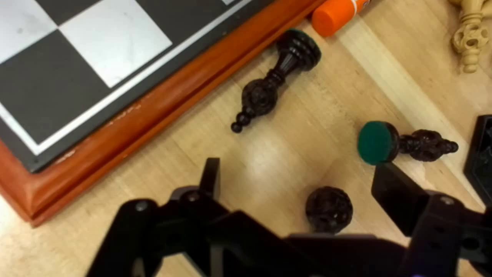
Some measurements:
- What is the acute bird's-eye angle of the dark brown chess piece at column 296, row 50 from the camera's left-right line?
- ~48 deg
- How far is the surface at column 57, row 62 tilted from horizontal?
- ~2 deg
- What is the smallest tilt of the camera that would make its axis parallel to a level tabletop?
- ~77 deg
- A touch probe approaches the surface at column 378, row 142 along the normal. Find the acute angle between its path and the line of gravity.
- ~78 deg
